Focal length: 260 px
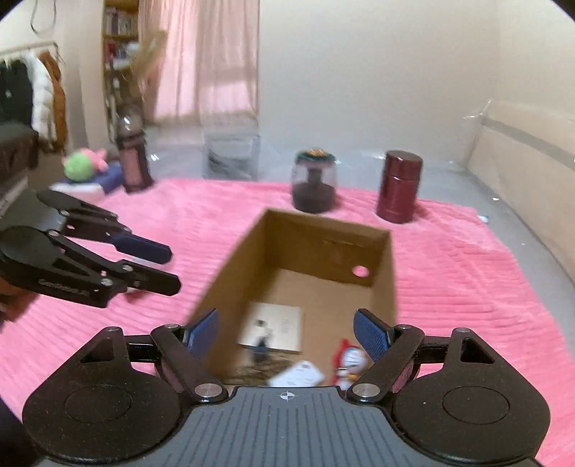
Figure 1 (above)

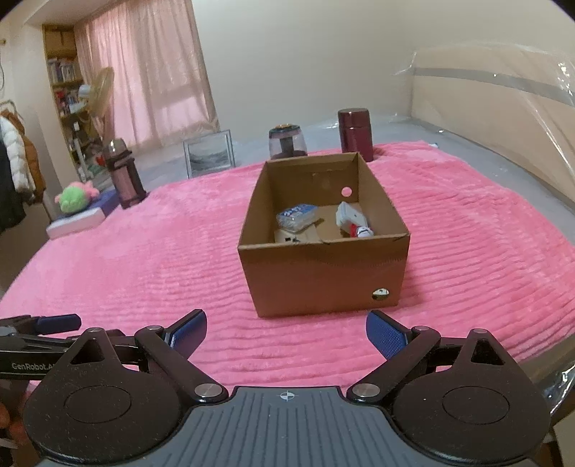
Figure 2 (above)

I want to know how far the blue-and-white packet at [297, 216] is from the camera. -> 543 mm.
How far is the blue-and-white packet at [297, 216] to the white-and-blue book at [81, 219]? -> 911 mm.
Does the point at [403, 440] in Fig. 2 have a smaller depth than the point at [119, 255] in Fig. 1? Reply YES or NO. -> YES.
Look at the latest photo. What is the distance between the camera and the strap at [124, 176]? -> 907 mm.
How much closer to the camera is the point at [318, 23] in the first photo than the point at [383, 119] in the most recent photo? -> 452 mm.
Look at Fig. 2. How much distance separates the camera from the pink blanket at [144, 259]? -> 604 mm.
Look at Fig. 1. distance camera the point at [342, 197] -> 803 mm.
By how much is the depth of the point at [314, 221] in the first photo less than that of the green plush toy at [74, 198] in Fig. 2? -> 427 mm.
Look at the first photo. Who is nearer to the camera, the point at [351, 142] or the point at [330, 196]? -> The point at [330, 196].
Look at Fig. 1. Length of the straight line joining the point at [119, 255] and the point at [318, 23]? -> 1376 mm.
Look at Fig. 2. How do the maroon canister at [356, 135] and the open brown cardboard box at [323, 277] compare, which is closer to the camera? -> The open brown cardboard box.
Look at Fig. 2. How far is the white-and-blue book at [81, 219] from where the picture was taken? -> 859 mm.
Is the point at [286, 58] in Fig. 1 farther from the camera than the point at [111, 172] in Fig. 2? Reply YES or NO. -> YES.
